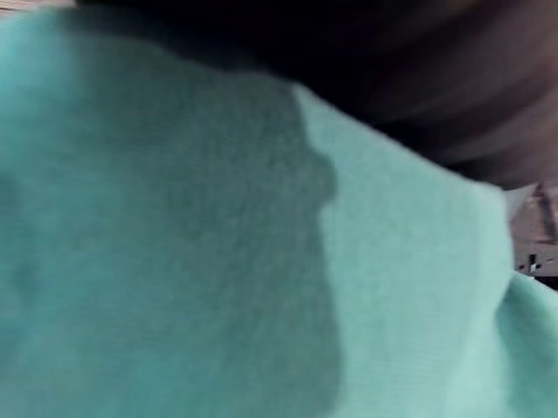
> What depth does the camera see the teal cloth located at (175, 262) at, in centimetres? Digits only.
4.5
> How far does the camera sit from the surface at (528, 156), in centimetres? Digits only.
6.7
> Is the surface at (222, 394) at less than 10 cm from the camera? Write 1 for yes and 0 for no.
1
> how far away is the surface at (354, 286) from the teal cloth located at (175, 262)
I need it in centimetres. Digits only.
3.4
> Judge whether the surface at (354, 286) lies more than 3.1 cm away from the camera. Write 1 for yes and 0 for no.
1
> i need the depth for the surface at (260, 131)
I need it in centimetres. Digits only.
5.2
